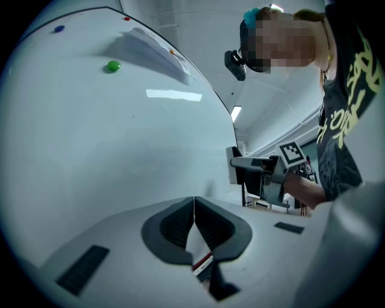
Check if the point at (168, 154) is closer to camera than the eraser seen at (234, 173). -> yep
Is the point at (140, 197) at less than 17 centimetres from the camera? -> yep
the camera and the point at (251, 154) more than 130 centimetres apart? -> yep
Is the point at (195, 75) less than 20 centimetres from the camera? -> nope
Give me the depth of the point at (255, 81). A rough figure will do. -> 168 centimetres
What's the as-the-crow-flies distance from the eraser seen at (234, 173) to the point at (191, 140)? A rough figure will do. -> 15 centimetres
what is distance of the point at (191, 140) to the camera
A rough figure will do. -> 25 centimetres
What distance is the point at (117, 106) from the camera at? A rough figure will do. -> 12 centimetres
